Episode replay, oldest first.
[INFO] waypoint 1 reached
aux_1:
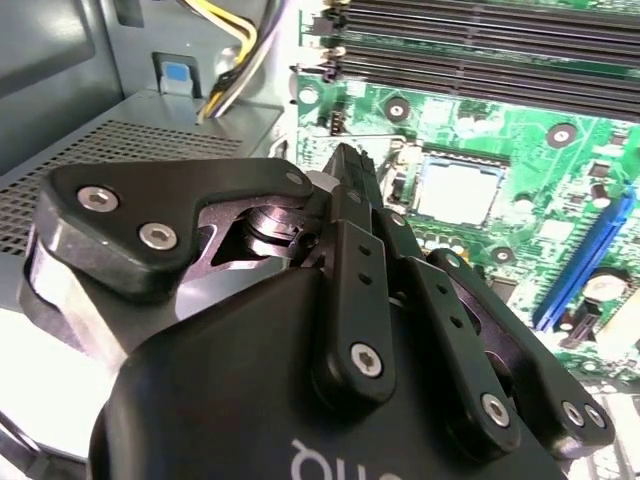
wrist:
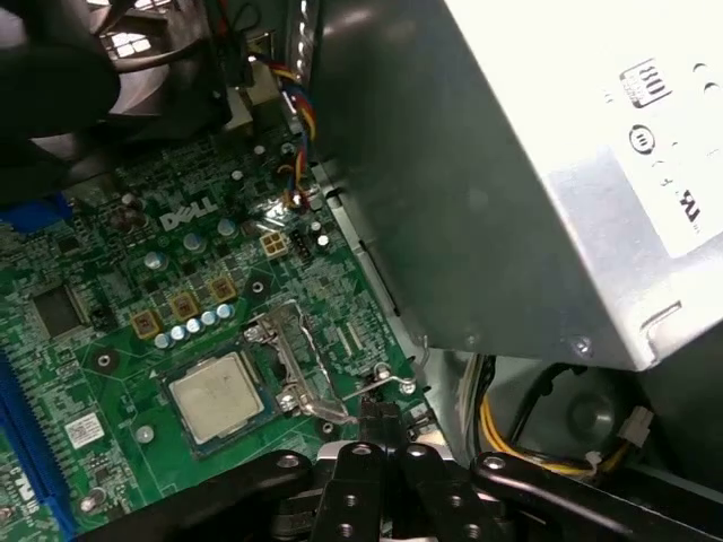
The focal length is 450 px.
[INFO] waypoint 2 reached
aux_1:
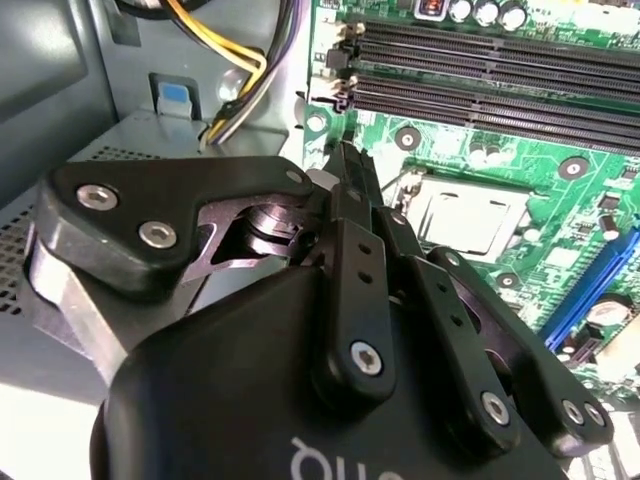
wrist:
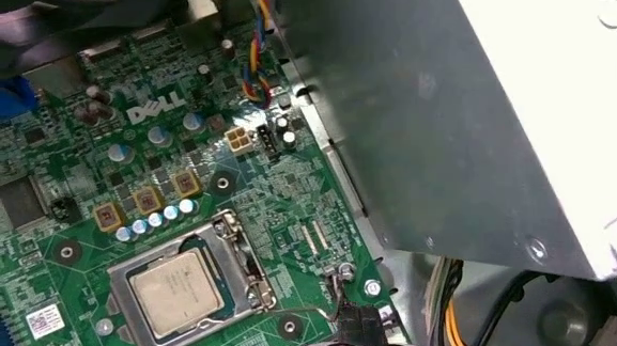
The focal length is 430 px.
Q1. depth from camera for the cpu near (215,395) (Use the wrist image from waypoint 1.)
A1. Roughly 202 mm.

